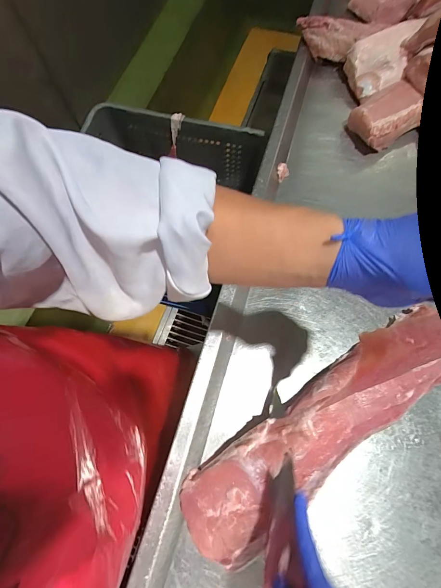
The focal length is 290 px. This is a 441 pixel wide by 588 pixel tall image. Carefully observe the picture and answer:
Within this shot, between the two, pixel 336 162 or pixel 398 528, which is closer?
pixel 398 528

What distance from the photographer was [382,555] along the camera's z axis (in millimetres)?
418

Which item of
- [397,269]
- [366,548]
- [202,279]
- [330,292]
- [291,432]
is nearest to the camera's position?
[397,269]

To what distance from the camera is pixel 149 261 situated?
235 mm

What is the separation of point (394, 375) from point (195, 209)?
224mm

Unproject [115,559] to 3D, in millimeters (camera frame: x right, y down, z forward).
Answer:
(-99, 250, 276)

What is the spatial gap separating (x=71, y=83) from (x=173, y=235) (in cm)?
119.4

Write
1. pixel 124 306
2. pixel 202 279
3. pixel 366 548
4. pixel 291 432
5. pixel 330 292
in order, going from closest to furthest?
pixel 202 279, pixel 124 306, pixel 291 432, pixel 366 548, pixel 330 292

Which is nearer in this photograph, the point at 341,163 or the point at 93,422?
the point at 93,422

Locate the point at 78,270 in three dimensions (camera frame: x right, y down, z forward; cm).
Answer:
(-11.3, -1.9, 23.3)

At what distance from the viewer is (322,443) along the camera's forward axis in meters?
0.404

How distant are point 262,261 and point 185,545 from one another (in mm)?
440

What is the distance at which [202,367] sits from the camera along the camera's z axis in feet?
1.580

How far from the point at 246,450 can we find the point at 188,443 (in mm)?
94

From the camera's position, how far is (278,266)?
227 mm

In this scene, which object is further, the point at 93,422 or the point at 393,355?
the point at 93,422

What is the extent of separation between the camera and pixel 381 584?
0.409 meters

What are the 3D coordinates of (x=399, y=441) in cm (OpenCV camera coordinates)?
(28.6, 23.6, 46.8)

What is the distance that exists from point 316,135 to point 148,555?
843 mm

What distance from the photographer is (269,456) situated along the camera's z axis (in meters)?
0.390

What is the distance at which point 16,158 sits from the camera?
0.178 metres

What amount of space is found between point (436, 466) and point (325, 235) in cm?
47.4

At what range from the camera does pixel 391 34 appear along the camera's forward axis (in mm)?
687
